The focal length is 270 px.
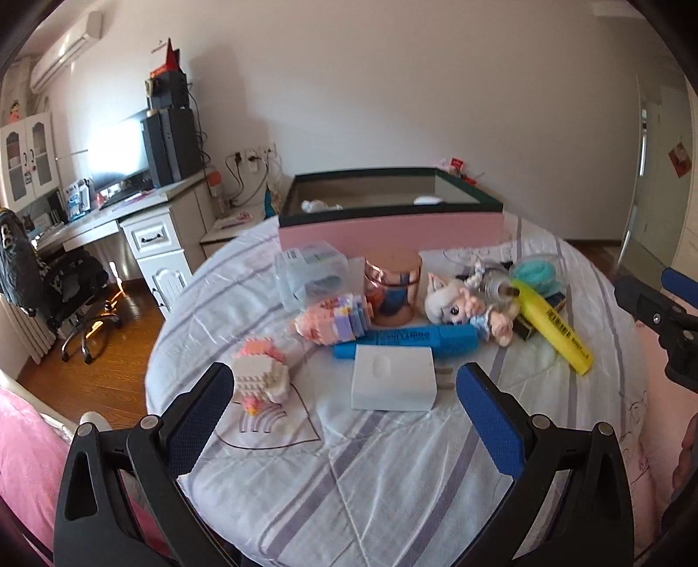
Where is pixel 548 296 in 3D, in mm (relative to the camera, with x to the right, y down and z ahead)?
(195, 9, 201)

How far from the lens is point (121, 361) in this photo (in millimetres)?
1073

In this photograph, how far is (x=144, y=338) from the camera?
1220 mm

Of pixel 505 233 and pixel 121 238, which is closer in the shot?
pixel 505 233

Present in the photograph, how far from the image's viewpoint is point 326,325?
18.2cm

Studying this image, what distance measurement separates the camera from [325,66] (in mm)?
1045

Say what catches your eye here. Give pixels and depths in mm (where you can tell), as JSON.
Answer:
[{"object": "rose-coloured tin", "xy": [392, 292], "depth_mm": 205}, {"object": "brick-built toy", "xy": [261, 374], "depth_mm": 151}, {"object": "striped bed cover", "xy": [371, 479], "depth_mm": 113}, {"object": "small doll", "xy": [462, 309], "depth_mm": 184}, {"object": "clear plastic box", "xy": [312, 271]}, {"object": "blue marker", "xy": [405, 340], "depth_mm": 181}]

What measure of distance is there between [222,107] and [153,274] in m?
0.940

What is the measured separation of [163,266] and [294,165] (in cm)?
85.0

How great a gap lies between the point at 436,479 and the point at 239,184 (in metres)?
1.539

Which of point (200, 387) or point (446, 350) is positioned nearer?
point (200, 387)

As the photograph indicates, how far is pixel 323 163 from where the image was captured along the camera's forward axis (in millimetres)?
1350

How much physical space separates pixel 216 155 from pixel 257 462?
154.3cm

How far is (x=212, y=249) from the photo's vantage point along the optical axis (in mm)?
1161

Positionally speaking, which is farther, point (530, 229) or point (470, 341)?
point (530, 229)

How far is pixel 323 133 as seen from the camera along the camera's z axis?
1256mm

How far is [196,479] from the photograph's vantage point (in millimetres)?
111

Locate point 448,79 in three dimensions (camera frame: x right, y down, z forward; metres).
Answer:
(0.599, -1.179, 1.096)
